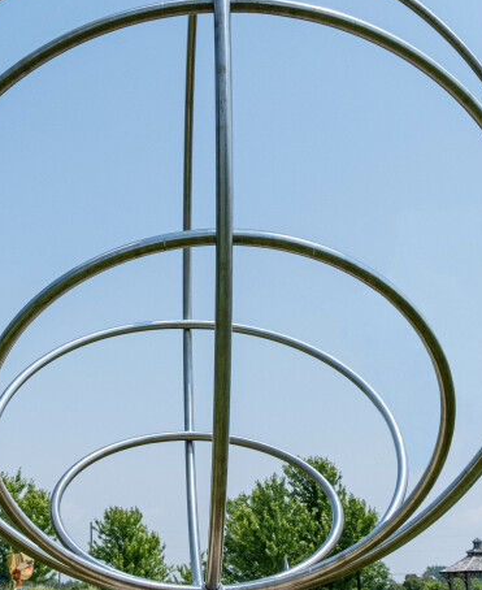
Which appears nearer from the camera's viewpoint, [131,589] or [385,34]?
[385,34]

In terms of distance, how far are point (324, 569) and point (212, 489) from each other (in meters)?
2.29

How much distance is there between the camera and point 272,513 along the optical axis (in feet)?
120

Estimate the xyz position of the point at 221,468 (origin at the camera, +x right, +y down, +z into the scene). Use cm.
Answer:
(-14, 117, 561)

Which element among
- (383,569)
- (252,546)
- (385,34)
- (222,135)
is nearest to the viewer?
(222,135)

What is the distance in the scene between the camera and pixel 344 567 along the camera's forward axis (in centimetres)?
760

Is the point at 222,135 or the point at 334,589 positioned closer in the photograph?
the point at 222,135

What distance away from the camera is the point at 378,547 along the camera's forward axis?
7.60m

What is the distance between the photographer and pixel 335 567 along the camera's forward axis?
24.7ft

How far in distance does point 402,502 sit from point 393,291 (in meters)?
2.70

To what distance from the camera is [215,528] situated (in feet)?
20.0

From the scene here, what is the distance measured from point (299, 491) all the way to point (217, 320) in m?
33.0

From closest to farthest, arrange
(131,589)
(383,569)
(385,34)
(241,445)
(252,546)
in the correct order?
(385,34) → (131,589) → (241,445) → (252,546) → (383,569)

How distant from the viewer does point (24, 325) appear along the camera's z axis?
5.63 meters

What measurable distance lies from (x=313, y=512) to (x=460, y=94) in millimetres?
31775

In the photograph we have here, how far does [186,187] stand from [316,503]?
97.1ft

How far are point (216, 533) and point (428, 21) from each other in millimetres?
4716

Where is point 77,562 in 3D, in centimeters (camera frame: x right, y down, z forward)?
(-148, 241, 748)

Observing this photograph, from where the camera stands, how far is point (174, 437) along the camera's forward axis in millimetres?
9690

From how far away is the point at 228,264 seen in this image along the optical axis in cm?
512

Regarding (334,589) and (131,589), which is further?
(334,589)

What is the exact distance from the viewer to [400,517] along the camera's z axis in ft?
24.5

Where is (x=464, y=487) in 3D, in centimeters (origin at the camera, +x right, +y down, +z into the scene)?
(181, 156, 688)
